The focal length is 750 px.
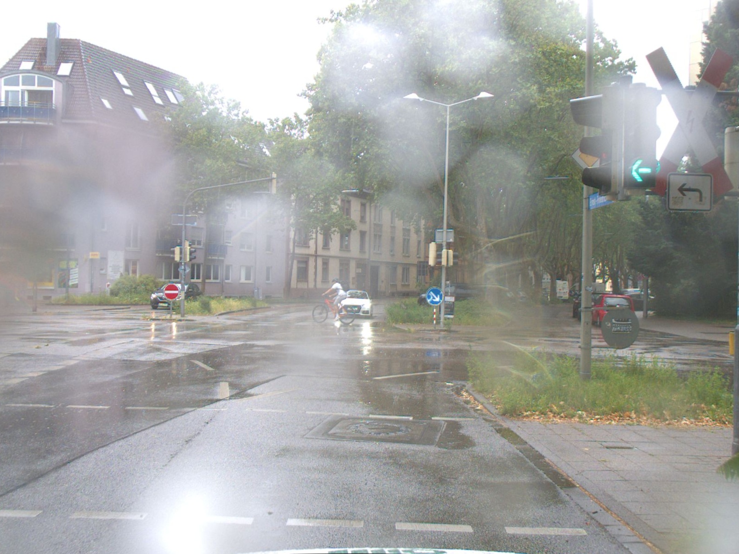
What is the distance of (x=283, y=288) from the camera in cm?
7180

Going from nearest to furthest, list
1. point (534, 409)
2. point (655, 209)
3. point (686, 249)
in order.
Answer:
point (655, 209) < point (534, 409) < point (686, 249)

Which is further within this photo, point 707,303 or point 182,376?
point 707,303

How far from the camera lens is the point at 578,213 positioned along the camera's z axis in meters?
6.75

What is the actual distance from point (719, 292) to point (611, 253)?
39777 mm

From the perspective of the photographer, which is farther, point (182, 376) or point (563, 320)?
point (182, 376)

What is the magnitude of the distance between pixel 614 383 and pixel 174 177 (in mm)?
44641

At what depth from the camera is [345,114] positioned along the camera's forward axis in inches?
1381

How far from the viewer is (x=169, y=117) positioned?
5277 centimetres

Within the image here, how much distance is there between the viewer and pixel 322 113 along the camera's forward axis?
3374cm

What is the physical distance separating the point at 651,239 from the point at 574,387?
3764 millimetres

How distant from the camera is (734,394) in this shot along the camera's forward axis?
964 centimetres

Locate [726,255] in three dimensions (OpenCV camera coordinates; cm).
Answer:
(1898, -112, 4026)

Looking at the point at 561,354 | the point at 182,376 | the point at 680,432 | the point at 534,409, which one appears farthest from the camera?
the point at 182,376

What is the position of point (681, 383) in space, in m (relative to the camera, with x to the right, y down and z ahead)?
(4.29, 1.40, 10.38)

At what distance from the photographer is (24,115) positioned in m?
50.5

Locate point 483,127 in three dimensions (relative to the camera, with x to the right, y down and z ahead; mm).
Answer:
(5484, -6859, 36068)

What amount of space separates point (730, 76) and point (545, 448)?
3.58 m

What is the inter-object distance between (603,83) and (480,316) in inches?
1038

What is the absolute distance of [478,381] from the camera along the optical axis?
10880 mm

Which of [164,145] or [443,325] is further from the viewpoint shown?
[164,145]

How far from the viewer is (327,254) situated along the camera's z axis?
258ft

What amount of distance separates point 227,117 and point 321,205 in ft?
40.4
